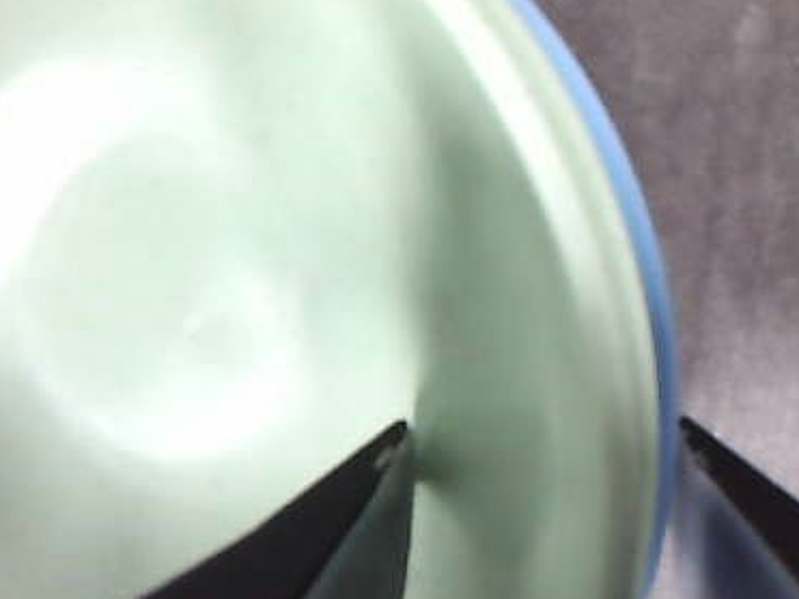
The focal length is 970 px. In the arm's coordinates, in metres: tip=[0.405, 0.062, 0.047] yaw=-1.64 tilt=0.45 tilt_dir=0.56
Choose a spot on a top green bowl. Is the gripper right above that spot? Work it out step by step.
Top green bowl: at (164, 240)
Spot straight below the gripper: (543, 445)
Error right in the picture ≈ -0.065 m
Error up in the picture ≈ 0.028 m
Picture right, in the arm's axes = (cos(yaw), sin(yaw)) = (cos(-1.64), sin(-1.64)) = (-0.069, -0.998)
Picture up, in the arm's axes = (-sin(yaw), cos(yaw)) = (0.998, -0.069)
Move = error right × picture right + error up × picture up = -0.065 × (-0.069, -0.998) + 0.028 × (0.998, -0.069) = (0.032, 0.063) m
Target = tip + move = (0.405, 0.062) + (0.032, 0.063) = (0.437, 0.125) m
Length of the move = √(0.032² + 0.063²) = 0.071 m
Lined up (within 0.02 m)? 0.071 ≥ 0.02, so no
